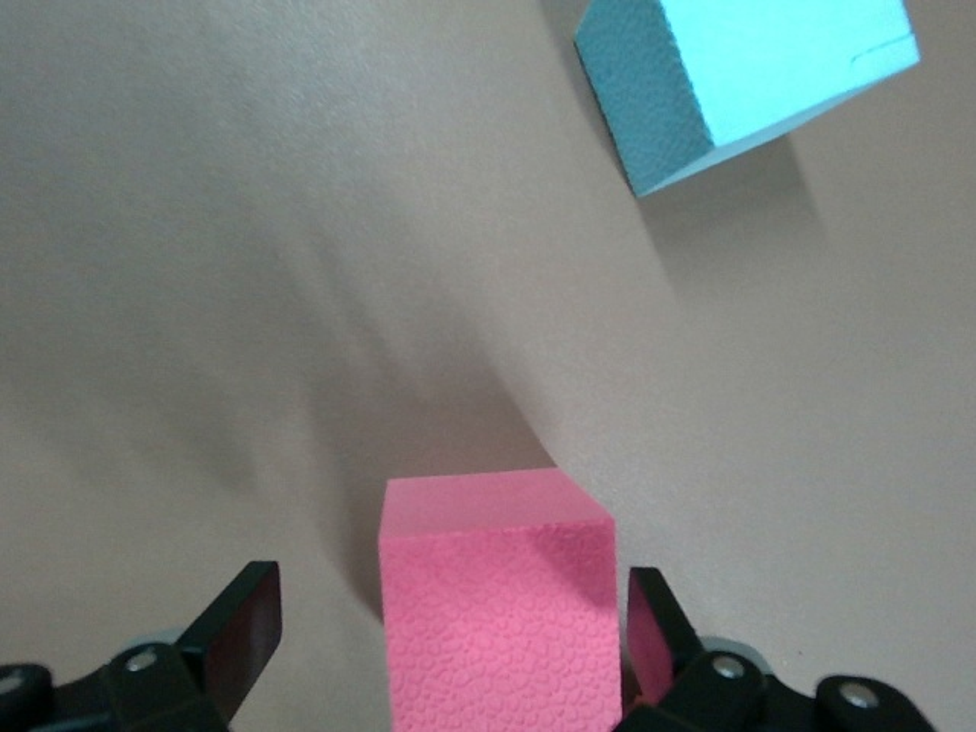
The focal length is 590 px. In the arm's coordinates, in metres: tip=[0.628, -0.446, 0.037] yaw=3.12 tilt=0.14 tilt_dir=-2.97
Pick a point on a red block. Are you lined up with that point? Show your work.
Red block: pixel (502, 612)
Going straight down, the gripper lands at: (455, 596)
Offset right in the image ≈ 0.010 m
Offset up in the image ≈ 0.003 m
Image right, in the arm's axes = (cos(yaw), sin(yaw)) = (cos(3.12), sin(3.12)) = (-1.000, 0.022)
Image up, in the arm's axes = (-sin(yaw), cos(yaw)) = (-0.022, -1.000)
Move = offset right * image right + offset up * image up = 0.010 * (-1.000, 0.022) + 0.003 * (-0.022, -1.000) = (-0.010, -0.003) m
Goal = tip + move = (0.628, -0.446) + (-0.010, -0.003) = (0.618, -0.449) m
Length of the move = sqrt((-0.010)^2 + (-0.003)^2) = 0.010 m
Lined up (within 0.02 m)? 0.010 < 0.02, so yes
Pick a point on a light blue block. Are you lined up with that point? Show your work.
Light blue block: pixel (748, 78)
Going straight down, the gripper lands at: (455, 596)
Offset right in the image ≈ 0.075 m
Offset up in the image ≈ 0.136 m
Image right, in the arm's axes = (cos(yaw), sin(yaw)) = (cos(3.12), sin(3.12)) = (-1.000, 0.022)
Image up, in the arm's axes = (-sin(yaw), cos(yaw)) = (-0.022, -1.000)
Move = offset right * image right + offset up * image up = 0.075 * (-1.000, 0.022) + 0.136 * (-0.022, -1.000) = (-0.078, -0.134) m
Goal = tip + move = (0.628, -0.446) + (-0.078, -0.134) = (0.550, -0.580) m
Length of the move = sqrt((-0.078)^2 + (-0.134)^2) = 0.155 m
Lined up (within 0.02 m)? 0.155 >= 0.02, so no
